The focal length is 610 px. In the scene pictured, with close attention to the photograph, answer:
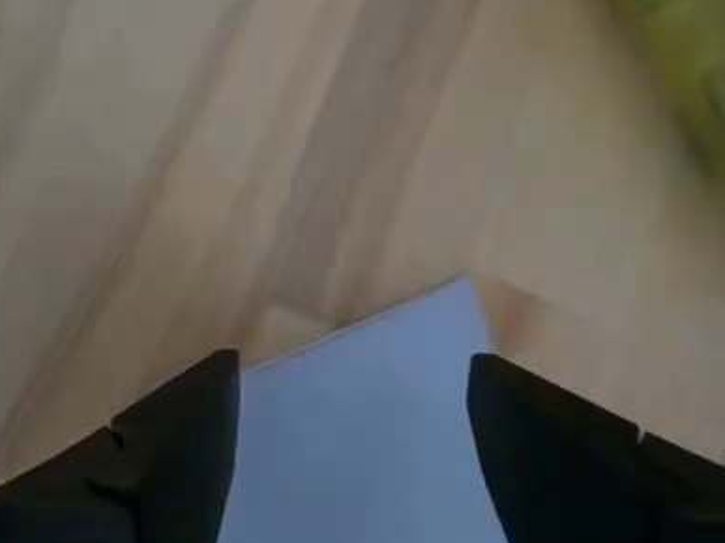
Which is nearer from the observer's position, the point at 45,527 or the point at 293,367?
the point at 45,527

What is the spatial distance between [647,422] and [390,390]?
0.260 ft

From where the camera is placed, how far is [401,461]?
14.2 cm

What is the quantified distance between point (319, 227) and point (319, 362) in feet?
0.101

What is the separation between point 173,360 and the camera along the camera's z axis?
0.419 feet

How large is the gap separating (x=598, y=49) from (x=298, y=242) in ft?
0.322

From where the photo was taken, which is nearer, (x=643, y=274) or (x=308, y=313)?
(x=308, y=313)

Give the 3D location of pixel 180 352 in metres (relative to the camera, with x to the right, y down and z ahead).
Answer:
(-0.040, 0.018, 0.128)

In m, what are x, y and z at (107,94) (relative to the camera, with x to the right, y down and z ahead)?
(-0.054, -0.037, 0.124)

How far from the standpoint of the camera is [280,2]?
0.138 metres

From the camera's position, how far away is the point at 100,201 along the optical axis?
0.404 feet

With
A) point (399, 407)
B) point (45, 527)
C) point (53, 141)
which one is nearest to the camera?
point (45, 527)

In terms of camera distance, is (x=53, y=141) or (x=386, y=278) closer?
(x=53, y=141)

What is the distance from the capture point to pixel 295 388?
13.1cm

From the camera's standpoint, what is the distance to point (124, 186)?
0.125 metres

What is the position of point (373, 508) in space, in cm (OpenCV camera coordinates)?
(0.2, 5.4, 13.9)

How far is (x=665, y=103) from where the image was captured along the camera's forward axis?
175 millimetres

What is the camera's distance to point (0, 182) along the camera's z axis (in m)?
0.117

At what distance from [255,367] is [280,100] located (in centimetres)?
6.1

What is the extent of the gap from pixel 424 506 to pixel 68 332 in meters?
0.090

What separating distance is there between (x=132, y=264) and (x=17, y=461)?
4.6 cm

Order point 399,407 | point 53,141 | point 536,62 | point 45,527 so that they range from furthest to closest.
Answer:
1. point 536,62
2. point 399,407
3. point 53,141
4. point 45,527

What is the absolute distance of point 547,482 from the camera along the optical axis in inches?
3.20
